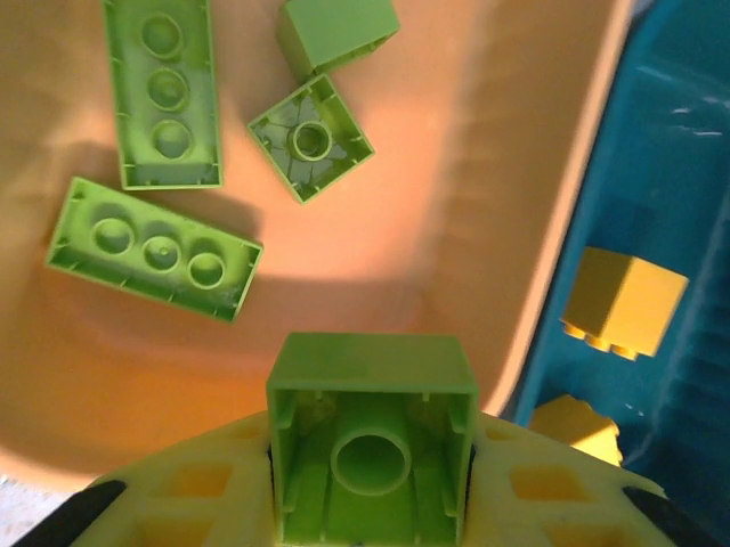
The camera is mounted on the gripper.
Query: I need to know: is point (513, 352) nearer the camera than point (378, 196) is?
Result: Yes.
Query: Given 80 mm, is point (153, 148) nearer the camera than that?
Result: No.
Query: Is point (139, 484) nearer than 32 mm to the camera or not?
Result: No.
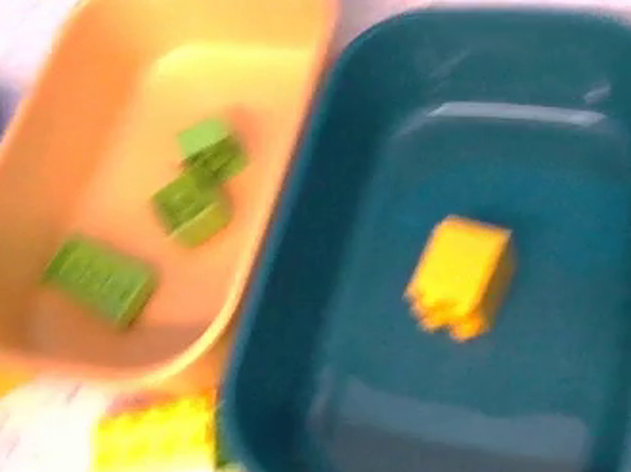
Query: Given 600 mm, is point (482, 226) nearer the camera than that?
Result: Yes.
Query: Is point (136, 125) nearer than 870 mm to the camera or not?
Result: Yes.
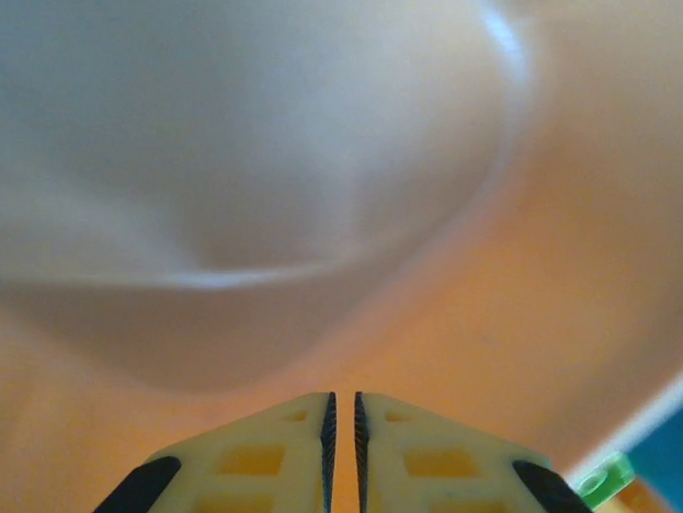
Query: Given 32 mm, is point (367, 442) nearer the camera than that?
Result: No.
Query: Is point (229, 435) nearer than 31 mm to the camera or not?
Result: No.
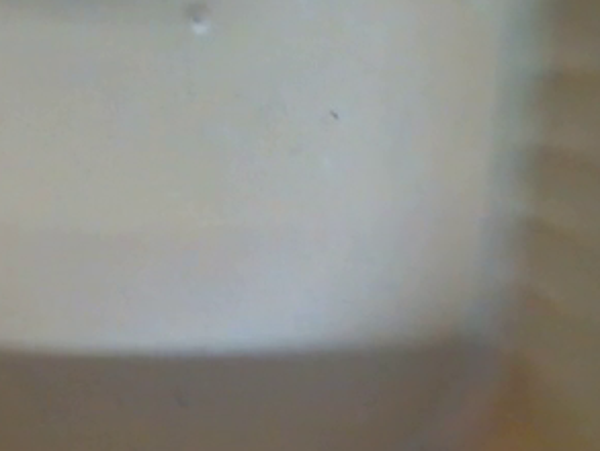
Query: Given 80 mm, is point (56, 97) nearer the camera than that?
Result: No.
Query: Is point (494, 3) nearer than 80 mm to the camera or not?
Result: No.
